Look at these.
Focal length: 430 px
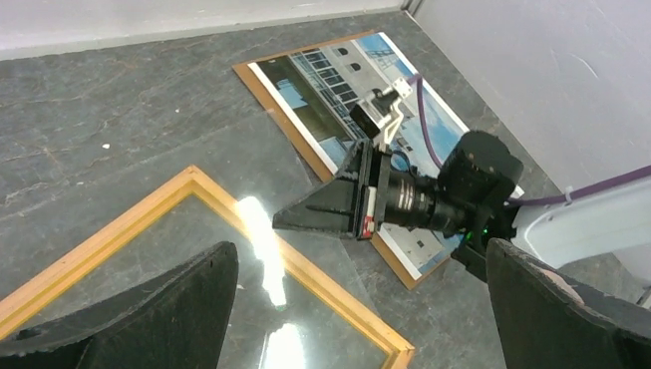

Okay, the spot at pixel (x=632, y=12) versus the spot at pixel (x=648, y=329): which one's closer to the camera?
The spot at pixel (x=648, y=329)

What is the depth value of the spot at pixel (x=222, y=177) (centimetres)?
54.3 centimetres

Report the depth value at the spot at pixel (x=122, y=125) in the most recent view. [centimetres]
53.9 centimetres

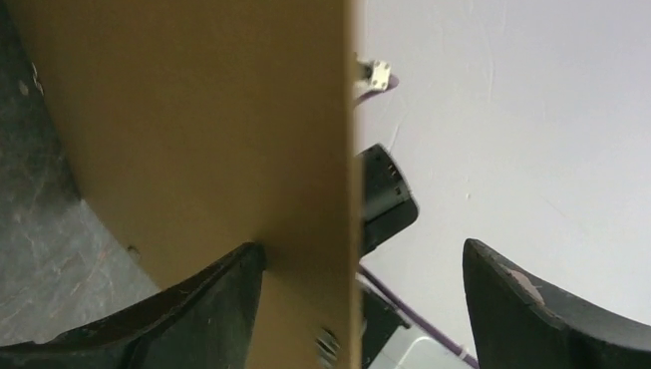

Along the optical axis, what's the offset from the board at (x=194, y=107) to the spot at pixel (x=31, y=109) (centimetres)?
15.8 centimetres

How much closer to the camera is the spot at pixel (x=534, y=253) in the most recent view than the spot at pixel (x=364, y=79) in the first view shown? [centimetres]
19.6 centimetres

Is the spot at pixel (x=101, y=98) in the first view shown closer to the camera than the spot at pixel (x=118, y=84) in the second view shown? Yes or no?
No

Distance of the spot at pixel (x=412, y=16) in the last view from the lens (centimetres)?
45.3 centimetres

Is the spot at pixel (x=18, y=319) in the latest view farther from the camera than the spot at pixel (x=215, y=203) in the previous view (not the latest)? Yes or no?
No

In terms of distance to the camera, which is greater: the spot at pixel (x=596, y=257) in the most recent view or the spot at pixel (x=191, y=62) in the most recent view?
The spot at pixel (x=596, y=257) in the most recent view

